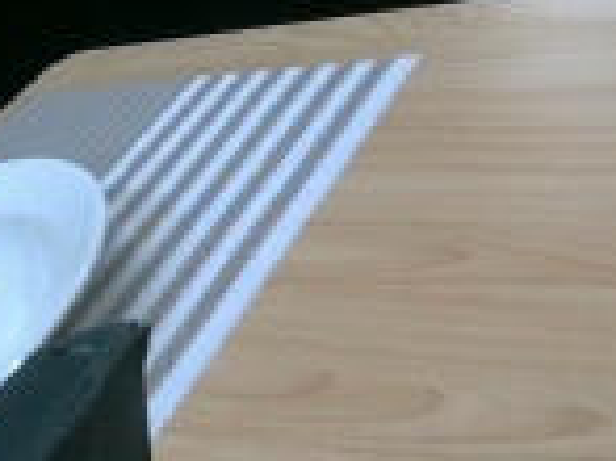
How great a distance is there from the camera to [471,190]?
1.136 ft

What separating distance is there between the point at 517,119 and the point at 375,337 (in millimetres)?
121

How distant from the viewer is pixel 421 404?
0.273 metres

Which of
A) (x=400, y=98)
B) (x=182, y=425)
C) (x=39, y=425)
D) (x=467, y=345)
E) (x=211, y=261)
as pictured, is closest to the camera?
(x=39, y=425)

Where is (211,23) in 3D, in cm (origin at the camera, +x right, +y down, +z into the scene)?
(-15.8, -34.1, 157.0)

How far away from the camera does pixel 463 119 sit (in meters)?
0.387

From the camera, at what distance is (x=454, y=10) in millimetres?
470

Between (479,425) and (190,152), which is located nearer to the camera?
(479,425)

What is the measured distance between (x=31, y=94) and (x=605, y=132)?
41.5 centimetres

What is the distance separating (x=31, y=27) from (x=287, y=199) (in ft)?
3.684

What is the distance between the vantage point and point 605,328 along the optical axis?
266mm

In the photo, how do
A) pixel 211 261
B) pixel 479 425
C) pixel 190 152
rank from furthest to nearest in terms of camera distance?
pixel 190 152
pixel 211 261
pixel 479 425

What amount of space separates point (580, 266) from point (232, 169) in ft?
0.633

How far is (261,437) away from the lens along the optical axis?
29.0cm

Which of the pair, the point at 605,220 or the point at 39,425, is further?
the point at 605,220

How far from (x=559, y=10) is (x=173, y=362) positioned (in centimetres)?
24.0

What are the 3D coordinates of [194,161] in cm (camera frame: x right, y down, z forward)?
(-5.5, -3.3, 45.7)

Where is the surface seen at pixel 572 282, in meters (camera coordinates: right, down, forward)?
(0.084, 0.017, 0.286)

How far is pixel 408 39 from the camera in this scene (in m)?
0.464

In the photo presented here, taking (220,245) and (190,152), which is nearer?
(220,245)

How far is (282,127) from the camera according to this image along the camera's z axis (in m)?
0.447

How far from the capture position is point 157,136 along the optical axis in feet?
1.634

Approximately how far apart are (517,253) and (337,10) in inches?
49.98
